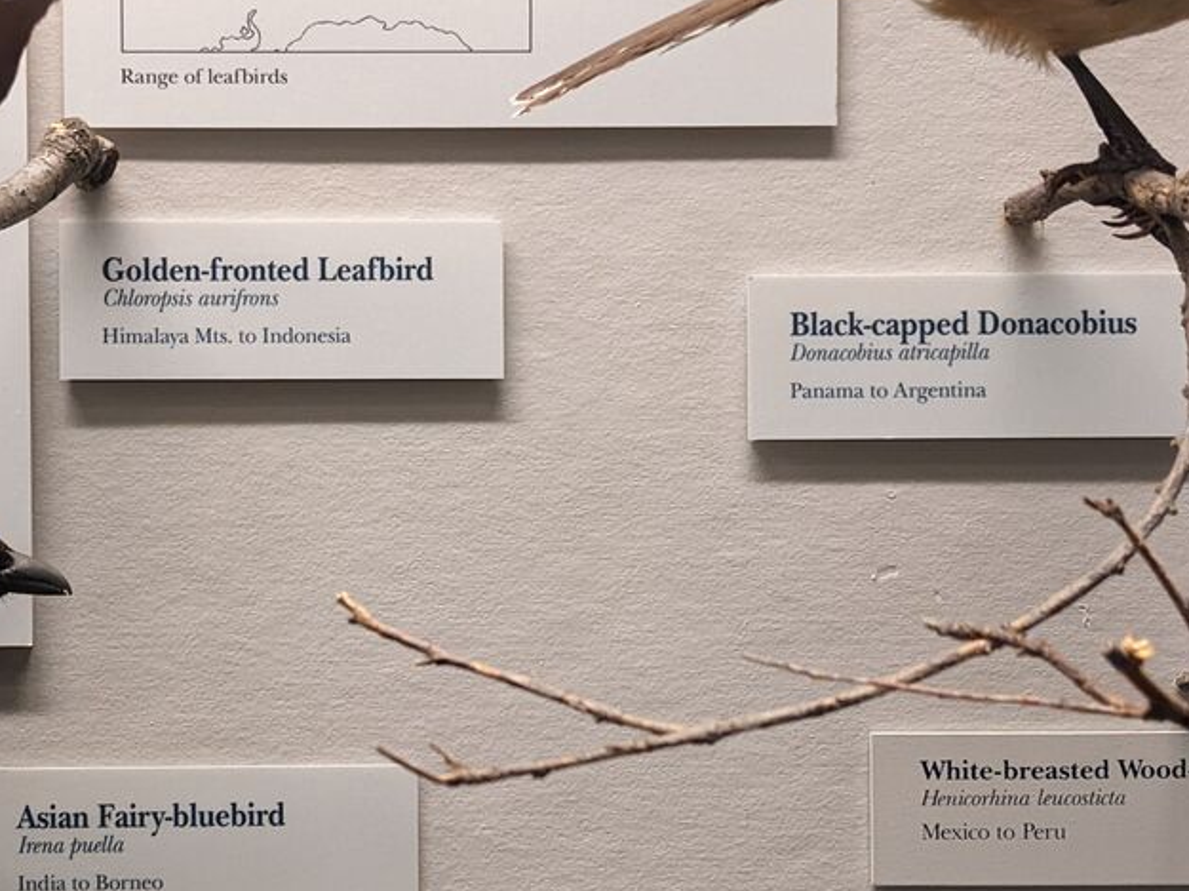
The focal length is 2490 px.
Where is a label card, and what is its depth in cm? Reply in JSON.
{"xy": [965, 353], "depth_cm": 64.6}
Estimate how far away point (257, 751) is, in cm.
65.3
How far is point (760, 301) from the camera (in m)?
0.650
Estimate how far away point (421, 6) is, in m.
0.643
